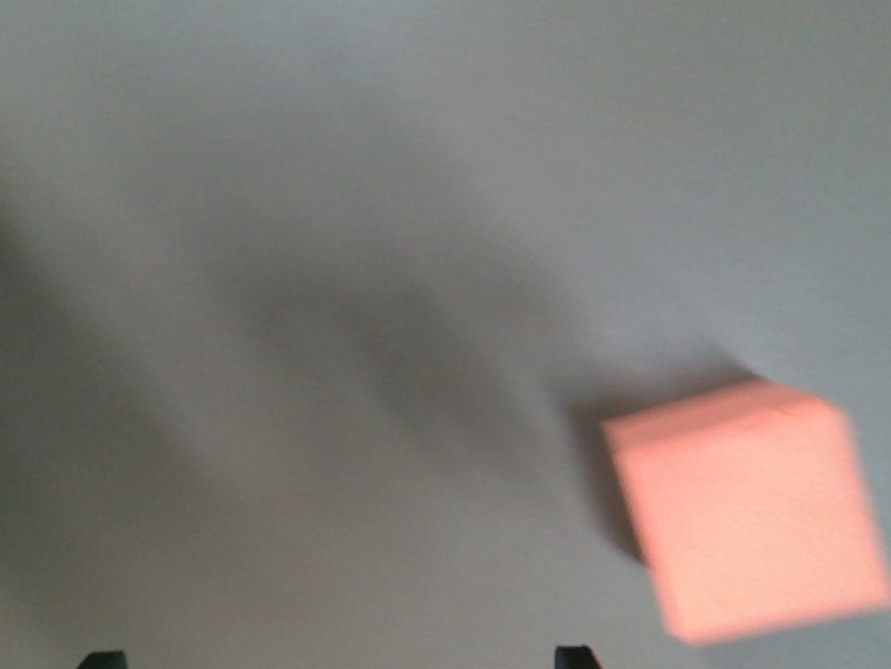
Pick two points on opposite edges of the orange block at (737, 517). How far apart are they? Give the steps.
Actual size ≈ 6.4 cm
Endpoints: (641, 544), (864, 482)
Apparent size = √((864 - 641)² + (544 - 482)²) = 231 px
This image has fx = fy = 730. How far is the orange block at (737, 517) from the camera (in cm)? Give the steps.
Distance from the camera = focal length · actual size / apparent size = 730 · 6.4 / 231 = 20.2 cm
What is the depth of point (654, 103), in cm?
25.8
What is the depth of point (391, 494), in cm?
29.4
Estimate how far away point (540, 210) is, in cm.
27.0
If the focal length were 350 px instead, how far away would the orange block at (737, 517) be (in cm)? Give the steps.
Distance from the camera = focal length · actual size / apparent size = 350 · 6.4 / 231 = 9.7 cm
